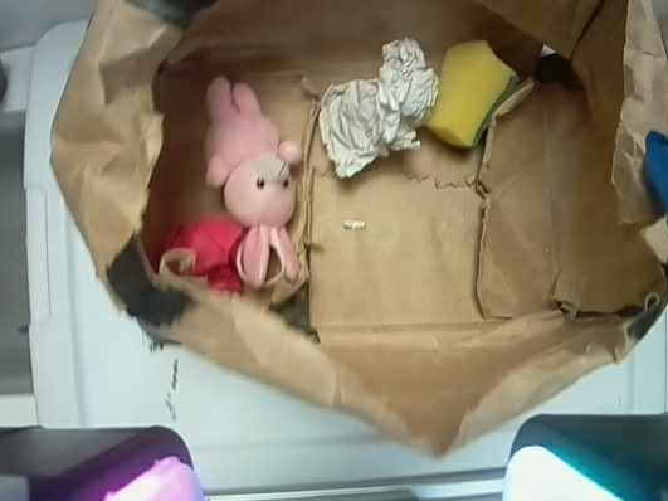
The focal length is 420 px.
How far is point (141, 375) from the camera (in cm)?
24.8
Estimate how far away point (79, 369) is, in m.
0.245
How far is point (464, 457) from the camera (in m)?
0.262
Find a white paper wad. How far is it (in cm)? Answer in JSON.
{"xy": [374, 107], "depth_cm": 21.0}
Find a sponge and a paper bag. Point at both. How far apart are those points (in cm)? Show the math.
Sponge: pixel (467, 95), depth ~ 22.7 cm
Paper bag: pixel (462, 389), depth ~ 15.1 cm
Difference in the image plane ~ 15.1 cm
Depth difference = 22.7 - 15.1 = 7.6 cm
Straight-line distance = sqrt(difference in the image plane**2 + depth difference**2) = sqrt(15.1**2 + 7.6**2) = 16.9 cm
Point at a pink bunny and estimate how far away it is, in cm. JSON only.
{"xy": [254, 189], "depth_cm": 20.9}
